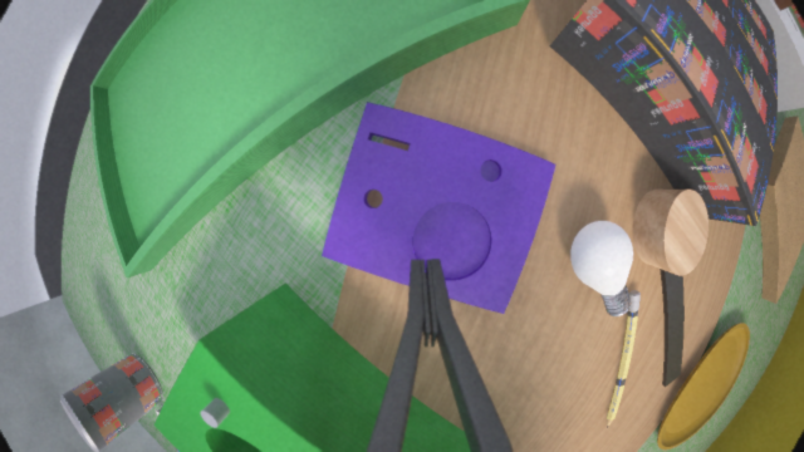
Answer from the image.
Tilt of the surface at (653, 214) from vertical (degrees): 0
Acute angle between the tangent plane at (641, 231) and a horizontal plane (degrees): 90
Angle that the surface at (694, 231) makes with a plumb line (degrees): 90
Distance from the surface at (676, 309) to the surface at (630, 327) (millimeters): 54
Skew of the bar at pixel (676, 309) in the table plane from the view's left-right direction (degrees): 65
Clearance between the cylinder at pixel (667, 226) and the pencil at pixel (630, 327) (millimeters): 19
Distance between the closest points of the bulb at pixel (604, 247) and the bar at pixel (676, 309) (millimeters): 49
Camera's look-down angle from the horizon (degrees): 82
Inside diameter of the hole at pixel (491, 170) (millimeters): 11
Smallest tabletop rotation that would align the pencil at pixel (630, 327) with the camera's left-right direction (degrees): 80
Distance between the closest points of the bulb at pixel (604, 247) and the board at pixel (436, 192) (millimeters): 23
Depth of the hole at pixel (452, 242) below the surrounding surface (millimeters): 4
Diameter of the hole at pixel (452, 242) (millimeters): 41
